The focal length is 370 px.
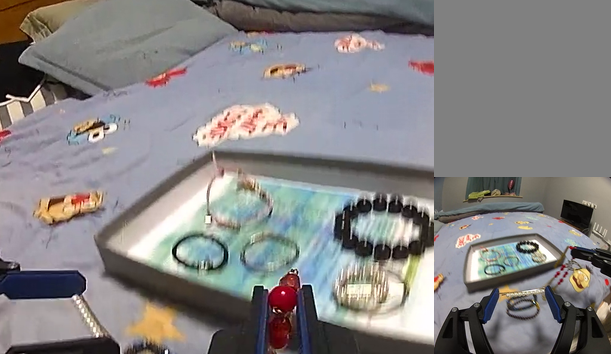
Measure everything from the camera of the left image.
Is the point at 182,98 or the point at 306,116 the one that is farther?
the point at 182,98

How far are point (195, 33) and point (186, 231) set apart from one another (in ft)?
3.342

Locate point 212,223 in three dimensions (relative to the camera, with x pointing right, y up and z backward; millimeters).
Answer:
(-5, -45, -358)

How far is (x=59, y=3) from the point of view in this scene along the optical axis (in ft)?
3.995

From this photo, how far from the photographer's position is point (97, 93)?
0.914 metres

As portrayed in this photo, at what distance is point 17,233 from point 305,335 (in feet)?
1.423

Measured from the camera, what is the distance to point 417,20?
39.01 inches

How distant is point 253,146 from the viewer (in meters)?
0.501

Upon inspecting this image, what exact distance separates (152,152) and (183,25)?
2.758 feet

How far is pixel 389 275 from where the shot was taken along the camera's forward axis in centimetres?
23.9

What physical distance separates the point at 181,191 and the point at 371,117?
11.93 inches

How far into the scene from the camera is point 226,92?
2.451ft

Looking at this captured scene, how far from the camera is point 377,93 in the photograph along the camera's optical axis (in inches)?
23.52

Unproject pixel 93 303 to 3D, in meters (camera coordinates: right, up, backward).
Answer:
(-0.112, -0.107, -0.297)

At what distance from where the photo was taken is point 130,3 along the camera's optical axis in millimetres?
1197

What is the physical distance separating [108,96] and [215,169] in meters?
0.518

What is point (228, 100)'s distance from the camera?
700mm

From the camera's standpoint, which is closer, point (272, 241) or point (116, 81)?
point (272, 241)

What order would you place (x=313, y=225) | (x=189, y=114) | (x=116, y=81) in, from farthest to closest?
(x=116, y=81) > (x=189, y=114) > (x=313, y=225)

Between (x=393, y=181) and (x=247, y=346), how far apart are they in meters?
0.284

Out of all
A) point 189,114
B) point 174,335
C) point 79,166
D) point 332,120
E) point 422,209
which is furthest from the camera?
point 189,114

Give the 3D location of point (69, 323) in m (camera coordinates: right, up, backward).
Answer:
(-0.133, -0.121, -0.284)
